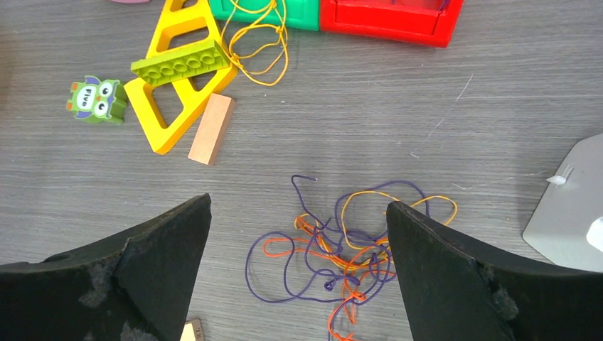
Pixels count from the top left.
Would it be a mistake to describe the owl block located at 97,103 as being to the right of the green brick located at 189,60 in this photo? Yes.
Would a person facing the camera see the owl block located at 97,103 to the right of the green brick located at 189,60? Yes.
